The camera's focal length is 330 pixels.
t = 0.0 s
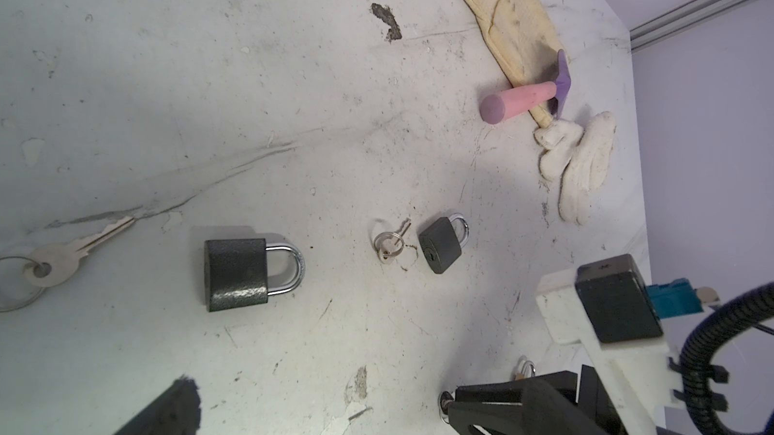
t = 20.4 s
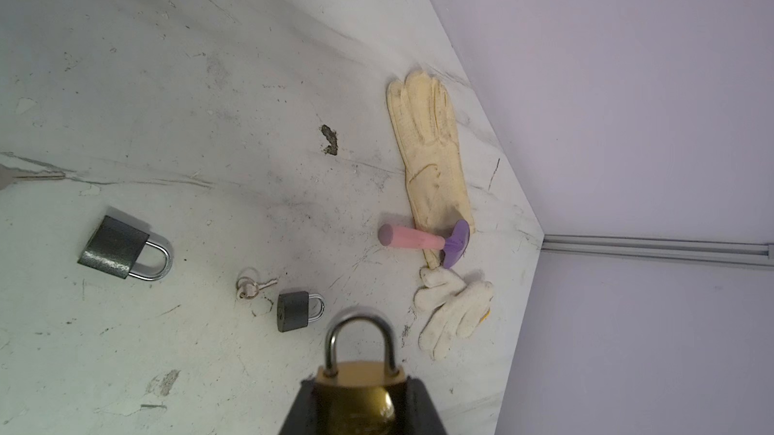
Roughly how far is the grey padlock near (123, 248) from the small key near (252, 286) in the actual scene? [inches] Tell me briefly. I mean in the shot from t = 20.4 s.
Around 4.0 inches, point to point.
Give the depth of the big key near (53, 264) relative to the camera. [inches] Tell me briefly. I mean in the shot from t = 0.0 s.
5.1 inches.
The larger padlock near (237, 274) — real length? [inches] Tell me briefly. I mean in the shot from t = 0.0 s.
Around 2.0 inches, longest side.
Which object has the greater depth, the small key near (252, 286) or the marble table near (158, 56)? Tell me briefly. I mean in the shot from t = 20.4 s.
the small key
